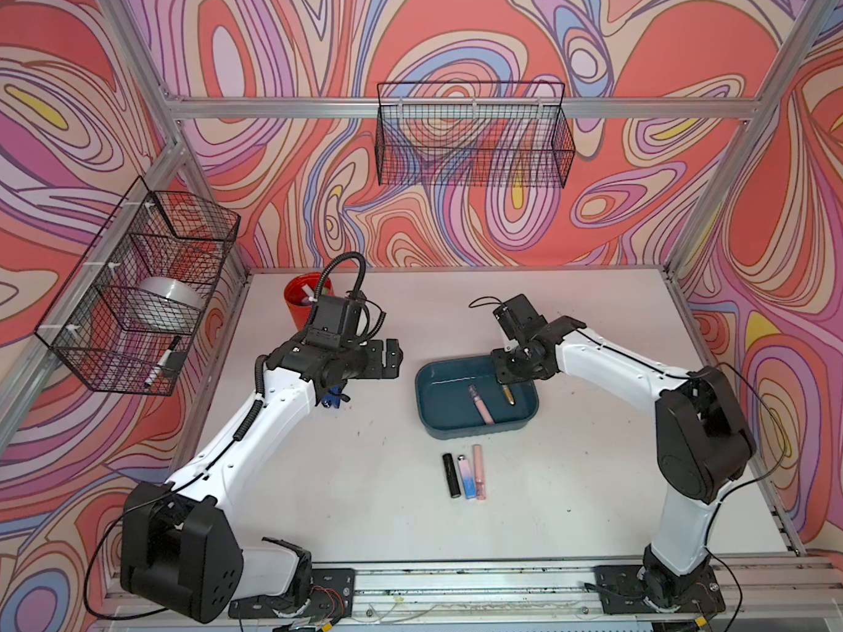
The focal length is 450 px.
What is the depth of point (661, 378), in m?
0.535
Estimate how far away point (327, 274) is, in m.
0.637
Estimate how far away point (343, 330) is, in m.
0.648
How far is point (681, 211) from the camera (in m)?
1.135
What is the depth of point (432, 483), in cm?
86.5
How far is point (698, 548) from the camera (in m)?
0.602
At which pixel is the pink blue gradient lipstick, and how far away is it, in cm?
(468, 480), 85.7 cm
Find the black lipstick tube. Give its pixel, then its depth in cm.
(452, 480), 85.8 cm
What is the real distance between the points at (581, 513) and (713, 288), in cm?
64.9
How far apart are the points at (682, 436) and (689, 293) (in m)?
0.853
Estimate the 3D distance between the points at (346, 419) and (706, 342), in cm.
89.9
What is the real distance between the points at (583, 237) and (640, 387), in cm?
73.0
